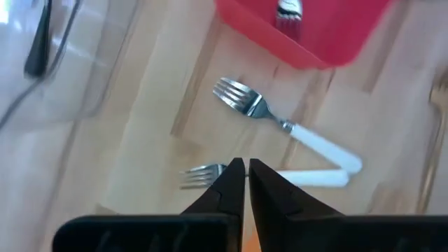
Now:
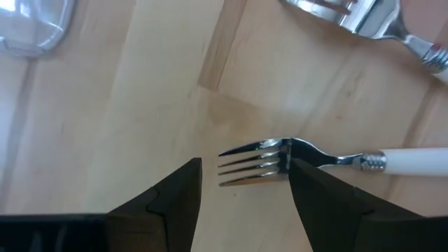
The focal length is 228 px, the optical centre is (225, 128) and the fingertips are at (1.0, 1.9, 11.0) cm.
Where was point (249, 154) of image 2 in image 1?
[199, 172]
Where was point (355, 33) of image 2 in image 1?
[250, 115]
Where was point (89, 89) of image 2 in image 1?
[110, 136]
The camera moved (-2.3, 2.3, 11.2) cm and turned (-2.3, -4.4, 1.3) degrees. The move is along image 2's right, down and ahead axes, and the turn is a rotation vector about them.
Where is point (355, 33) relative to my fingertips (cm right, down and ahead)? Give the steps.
Same point in image 1: (250, 115)
Lens distortion: small
Without the rotation = (250, 115) rotated by (2.3, 4.4, -1.3) degrees = (268, 105)
Disparity in x = 268 - 355 = -87 px
Pixels from centre = 268 - 225 = 43 px
Depth = (focal length * move right - pixels from centre * move ahead) / disparity = (228 * (-2.3) - 43 * 11.2) / (-87) = (-524.4 - 481.6) / (-87) = -1006 / (-87) = 11.6 cm
Right of the camera = (x - centre x) * depth / focal length = (355 - 225) * 11.6 / 228 = 6.6 cm
Down from the camera = (y - centre y) * depth / focal length = (33 - 128) * 11.6 / 228 = -4.8 cm
From the fingertips = (right, down, depth) - fingertips = (6.6, -4.8, 11.6) - (1.0, 1.9, 11.0) = (5.6, -6.7, 0.6) cm
Between the fingers? no
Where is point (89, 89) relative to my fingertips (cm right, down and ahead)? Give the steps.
Same point in image 1: (110, 136)
Lens distortion: small
Without the rotation = (110, 136) rotated by (2.3, 4.4, -1.3) degrees = (131, 129)
Disparity in x = 131 - 89 = 42 px
Pixels from centre = 131 - 225 = -94 px
Depth = (focal length * move right - pixels from centre * move ahead) / disparity = (228 * (-2.3) - (-94) * 11.2) / 42 = (-524.4 - (-1052.8)) / 42 = 528.4 / 42 = 12.6 cm
Right of the camera ~ -7.7 cm
Down from the camera ~ -2.2 cm
From the fingertips = (right, down, depth) - fingertips = (-7.7, -2.2, 12.6) - (1.0, 1.9, 11.0) = (-8.7, -4.1, 1.6) cm
Between the fingers? no
